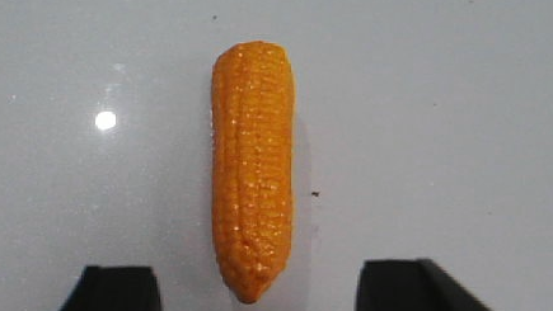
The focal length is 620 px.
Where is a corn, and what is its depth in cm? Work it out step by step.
Pixel: (252, 85)
Opposite edges: (252, 42), (252, 301)
Apparent size = 301 − 42 = 259 px
Physical size ≈ 13.2 cm
Distance = focal length × physical size / apparent size = 620 × 13.2 / 259 = 31.6 cm
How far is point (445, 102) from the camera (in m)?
0.36
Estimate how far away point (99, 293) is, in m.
0.10
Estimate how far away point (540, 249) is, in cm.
32.1
